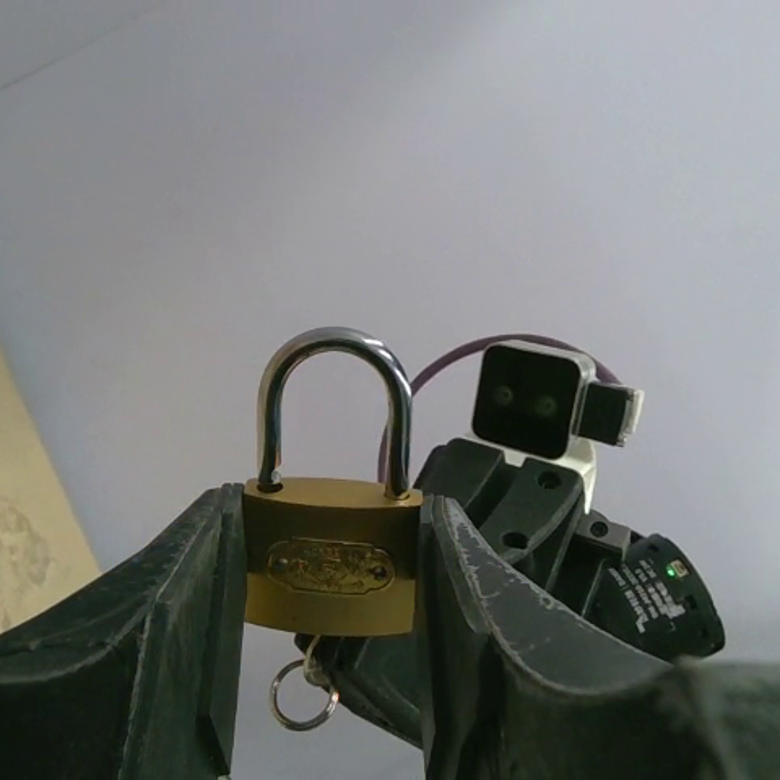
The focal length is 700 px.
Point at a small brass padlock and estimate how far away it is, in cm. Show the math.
Position in the image: (330, 528)
Endpoints: (249, 482), (408, 482)
Size in pixels = 408 − 249 = 159 px
Actual size ≈ 3.2 cm
Distance = focal length × actual size / size in pixels = 700 × 3.2 / 159 = 14.1 cm
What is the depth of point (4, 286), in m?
0.778
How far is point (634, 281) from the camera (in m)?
0.720
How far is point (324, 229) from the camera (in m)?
0.751
